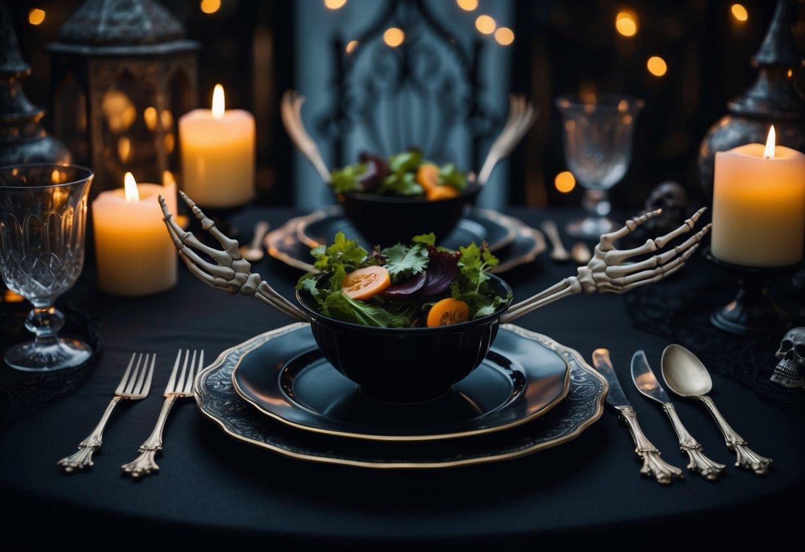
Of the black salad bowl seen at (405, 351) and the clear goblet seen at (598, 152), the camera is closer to the black salad bowl.
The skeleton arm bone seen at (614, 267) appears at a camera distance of 1.10 m.
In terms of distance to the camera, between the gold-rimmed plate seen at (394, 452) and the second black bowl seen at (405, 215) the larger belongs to the second black bowl.
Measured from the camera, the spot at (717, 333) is 1.28 m away.
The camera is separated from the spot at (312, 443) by 1.01 m.
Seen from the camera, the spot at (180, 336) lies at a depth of 1.26 m.
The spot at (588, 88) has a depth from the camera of 2.18 m.
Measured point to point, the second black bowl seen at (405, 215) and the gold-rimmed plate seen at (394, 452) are 0.45 m apart.
